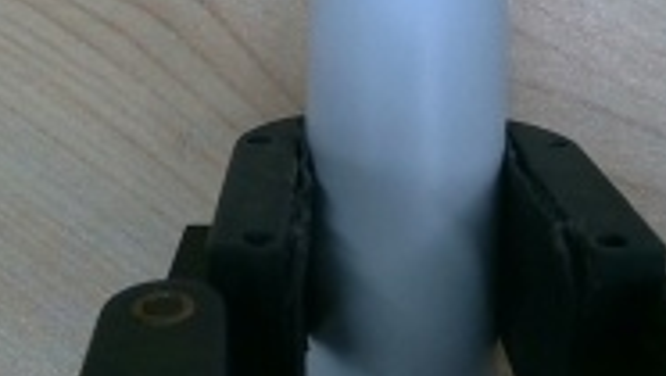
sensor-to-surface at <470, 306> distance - 8.7 centimetres
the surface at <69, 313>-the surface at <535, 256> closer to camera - The surface at <535, 256>
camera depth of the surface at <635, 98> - 10.8 centimetres
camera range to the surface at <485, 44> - 8.3 centimetres
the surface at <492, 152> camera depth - 8.6 centimetres
